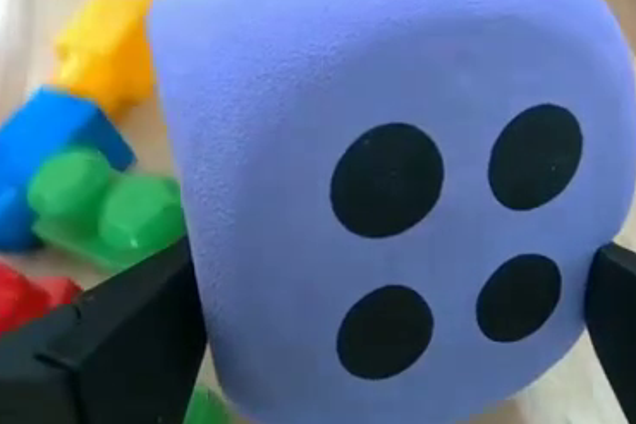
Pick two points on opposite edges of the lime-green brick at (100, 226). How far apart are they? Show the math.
True span ≈ 2.8 cm
Endpoints: (89, 258), (120, 174)
Span in pixels = √((120 - 89)² + (258 - 174)²) = 90 px
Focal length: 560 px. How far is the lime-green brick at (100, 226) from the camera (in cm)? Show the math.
Depth = focal length · true span / span in pixels = 560 · 2.8 / 90 = 17.4 cm
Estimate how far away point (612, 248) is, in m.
0.098
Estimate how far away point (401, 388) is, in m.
0.093
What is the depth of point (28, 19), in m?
0.300
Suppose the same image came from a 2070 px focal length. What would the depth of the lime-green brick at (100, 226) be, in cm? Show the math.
Depth = focal length · true span / span in pixels = 2070 · 2.8 / 90 = 64.4 cm
